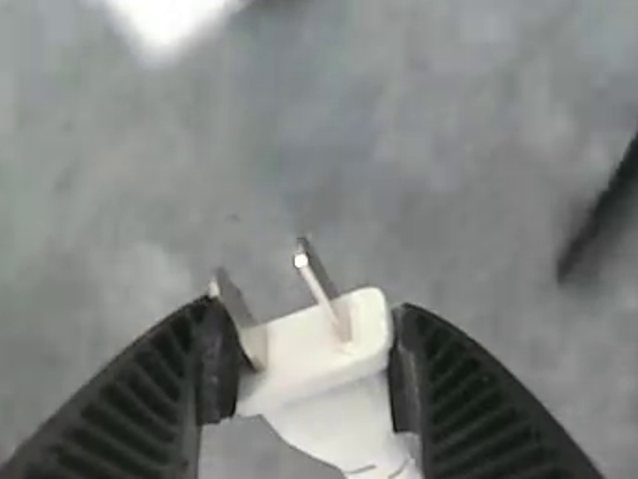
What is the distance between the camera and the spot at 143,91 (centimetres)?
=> about 14.6 cm
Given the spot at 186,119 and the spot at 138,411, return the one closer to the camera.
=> the spot at 138,411
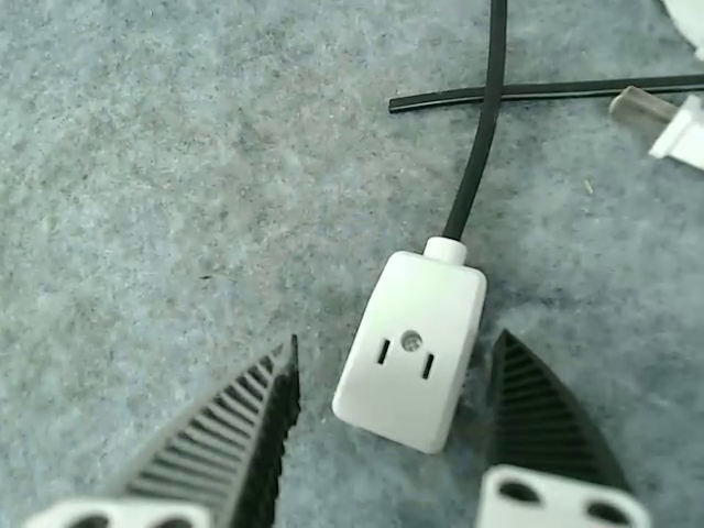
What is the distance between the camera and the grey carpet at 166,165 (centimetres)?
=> about 17.9 cm
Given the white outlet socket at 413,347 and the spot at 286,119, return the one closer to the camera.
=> the white outlet socket at 413,347
